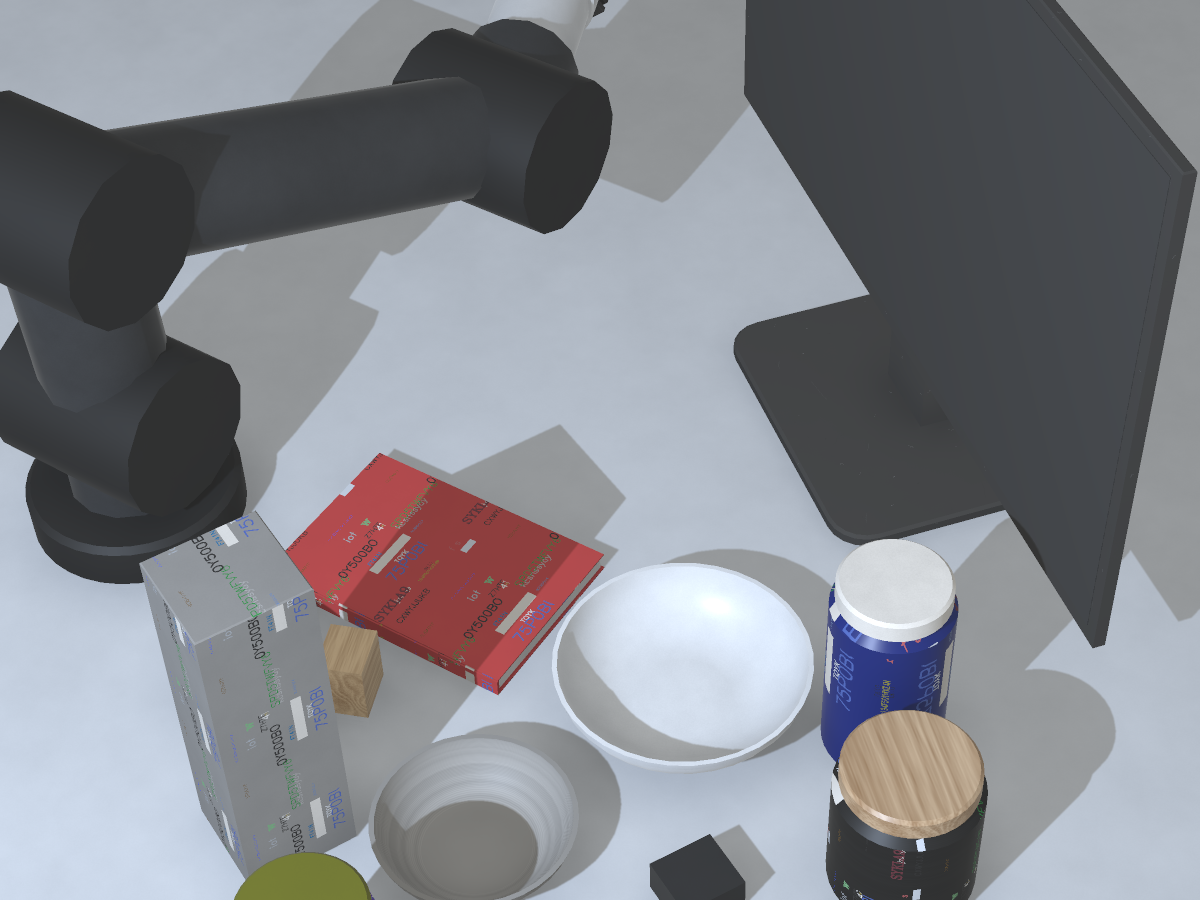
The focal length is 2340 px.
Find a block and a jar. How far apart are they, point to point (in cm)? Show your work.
Block: pixel (353, 668), depth ≈ 140.0 cm
Jar: pixel (887, 636), depth ≈ 128.8 cm
Offset in the image plane ≈ 30.7 cm
Depth offset = 140.0 - 128.8 = 11.2 cm
Total distance = √(offset in the image plane² + depth offset²) = √(30.7² + 11.2²) = 32.7 cm
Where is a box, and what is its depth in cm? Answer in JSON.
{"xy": [251, 692], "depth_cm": 123.2}
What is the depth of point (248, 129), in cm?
141.7
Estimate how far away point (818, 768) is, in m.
1.391
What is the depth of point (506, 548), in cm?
150.4
